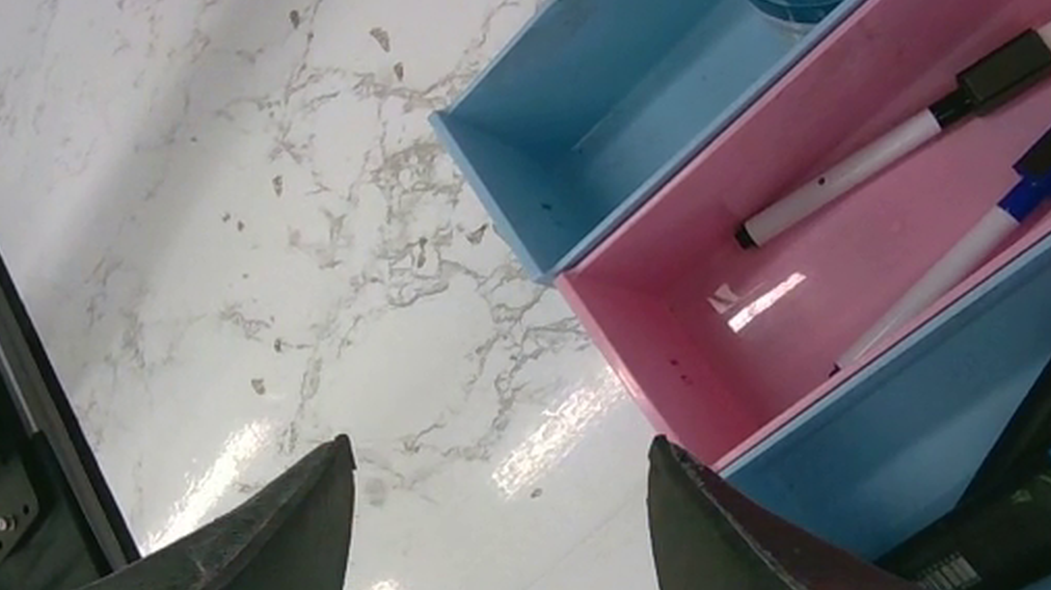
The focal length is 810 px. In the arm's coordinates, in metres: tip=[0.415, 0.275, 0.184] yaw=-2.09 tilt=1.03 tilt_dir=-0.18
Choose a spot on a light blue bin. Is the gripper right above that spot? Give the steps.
Light blue bin: at (649, 52)
Where the gripper would land: (727, 438)
Offset right in the image: about -0.020 m
Offset up in the image: about 0.142 m
Image right, in the arm's axes = (cos(yaw), sin(yaw)) = (cos(-2.09), sin(-2.09)) = (-0.496, -0.868)
Image up, in the arm's axes = (-sin(yaw), cos(yaw)) = (0.868, -0.496)
Move = offset right * image right + offset up * image up = -0.020 * (-0.496, -0.868) + 0.142 * (0.868, -0.496) = (0.133, -0.053) m
Target = tip + move = (0.415, 0.275) + (0.133, -0.053) = (0.548, 0.222) m
Length of the move = sqrt(0.133^2 + (-0.053)^2) = 0.143 m
Lined up (within 0.02 m)? 0.143 >= 0.02, so no
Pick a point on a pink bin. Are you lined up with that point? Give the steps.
Pink bin: at (723, 337)
Where the gripper would land: (727, 438)
Offset right in the image: about 0.000 m
Offset up in the image: about 0.036 m
Image right, in the arm's axes = (cos(yaw), sin(yaw)) = (cos(-2.09), sin(-2.09)) = (-0.496, -0.868)
Image up, in the arm's axes = (-sin(yaw), cos(yaw)) = (0.868, -0.496)
Move = offset right * image right + offset up * image up = 0.000 * (-0.496, -0.868) + 0.036 * (0.868, -0.496) = (0.031, -0.018) m
Target = tip + move = (0.415, 0.275) + (0.031, -0.018) = (0.446, 0.257) m
Length of the move = sqrt(0.031^2 + (-0.018)^2) = 0.036 m
Lined up (within 0.02 m)? 0.036 >= 0.02, so no
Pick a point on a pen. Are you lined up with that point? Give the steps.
Pen: at (1027, 59)
Where the gripper would land: (727, 438)
Offset right in the image: about 0.097 m
Offset up in the image: about 0.111 m
Image right, in the arm's axes = (cos(yaw), sin(yaw)) = (cos(-2.09), sin(-2.09)) = (-0.496, -0.868)
Image up, in the arm's axes = (-sin(yaw), cos(yaw)) = (0.868, -0.496)
Move = offset right * image right + offset up * image up = 0.097 * (-0.496, -0.868) + 0.111 * (0.868, -0.496) = (0.048, -0.139) m
Target = tip + move = (0.415, 0.275) + (0.048, -0.139) = (0.463, 0.136) m
Length of the move = sqrt(0.048^2 + (-0.139)^2) = 0.147 m
Lined up (within 0.02 m)? 0.147 >= 0.02, so no
